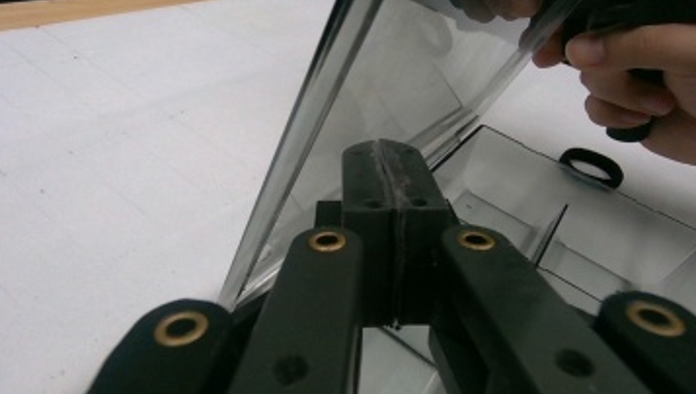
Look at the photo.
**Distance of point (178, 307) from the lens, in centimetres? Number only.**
6.5

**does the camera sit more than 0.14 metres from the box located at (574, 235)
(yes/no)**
Yes

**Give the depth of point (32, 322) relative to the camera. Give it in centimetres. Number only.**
15.4

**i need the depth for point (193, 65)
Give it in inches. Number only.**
12.7

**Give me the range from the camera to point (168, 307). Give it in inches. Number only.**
2.6

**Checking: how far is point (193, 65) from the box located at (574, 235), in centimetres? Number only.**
28.5

